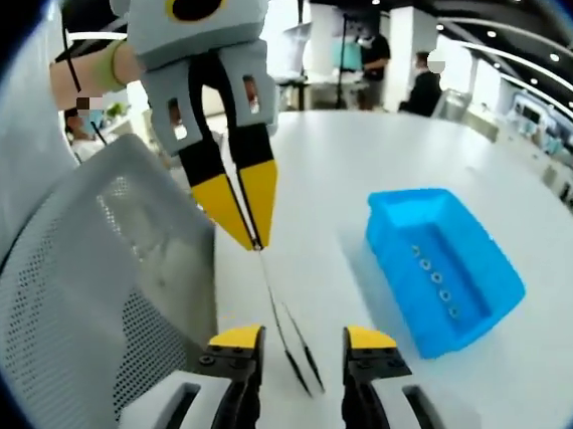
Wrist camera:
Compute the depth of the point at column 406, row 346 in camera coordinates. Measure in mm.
132 millimetres

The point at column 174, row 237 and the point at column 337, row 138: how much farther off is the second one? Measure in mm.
255 millimetres

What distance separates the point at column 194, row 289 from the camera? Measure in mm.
200 millimetres

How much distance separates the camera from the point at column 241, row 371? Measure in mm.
60 millimetres

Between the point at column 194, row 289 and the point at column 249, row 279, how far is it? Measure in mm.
63 millimetres

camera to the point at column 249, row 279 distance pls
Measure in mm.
198 millimetres

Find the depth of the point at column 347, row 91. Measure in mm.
1997 millimetres

